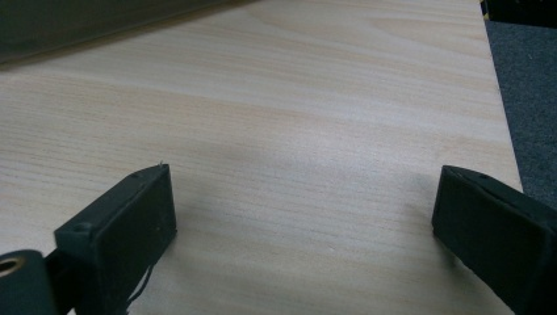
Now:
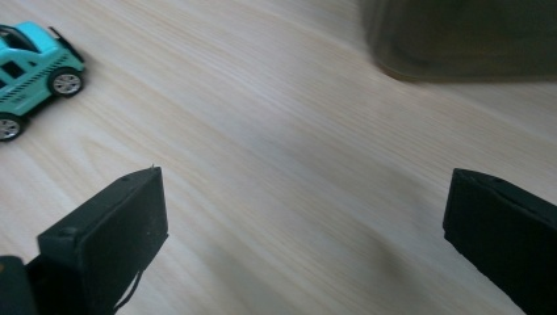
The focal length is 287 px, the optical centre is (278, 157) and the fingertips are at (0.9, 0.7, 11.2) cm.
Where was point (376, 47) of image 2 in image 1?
out of view
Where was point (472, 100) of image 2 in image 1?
[70, 70]
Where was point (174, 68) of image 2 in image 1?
out of view
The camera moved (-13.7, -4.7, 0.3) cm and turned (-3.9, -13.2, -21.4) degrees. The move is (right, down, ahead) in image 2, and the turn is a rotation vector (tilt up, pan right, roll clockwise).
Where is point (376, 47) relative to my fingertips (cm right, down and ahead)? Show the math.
In image 1: out of view, so can't triangulate
Estimated depth ~ 15.9 cm
Right of the camera = (x - centre x) * depth / focal length = (376 - 278) * 15.9 / 287 = 5.4 cm
Down from the camera = (y - centre y) * depth / focal length = (47 - 157) * 15.9 / 287 = -6.1 cm
Offset = (right, down, depth) - fingertips = (5.4, -6.1, 15.9) - (0.9, 0.7, 11.2) = (4.5, -6.8, 4.7) cm
Between the fingers? no
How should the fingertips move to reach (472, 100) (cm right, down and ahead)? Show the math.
In image 1: (70, 70)
Lens distortion: small
Corrected for the turn = (70, 70) rotated by (3.9, 13.2, 21.4) degrees = (196, 6)
Disparity in x = 196 - 472 = -276 px
Pixels from centre = 196 - 278 = -82 px
Depth = (focal length * move right - pixels from centre * move ahead) / disparity = (287 * (-13.7) - (-82) * 0.3) / (-276) = (-3931.9 - (-24.6)) / (-276) = -3907.3 / (-276) = 14.2 cm
Right of the camera = (x - centre x) * depth / focal length = (472 - 278) * 14.2 / 287 = 9.6 cm
Down from the camera = (y - centre y) * depth / focal length = (100 - 157) * 14.2 / 287 = -2.8 cm
Offset = (right, down, depth) - fingertips = (9.6, -2.8, 14.2) - (0.9, 0.7, 11.2) = (8.7, -3.5, 3.0) cm
Between the fingers? no
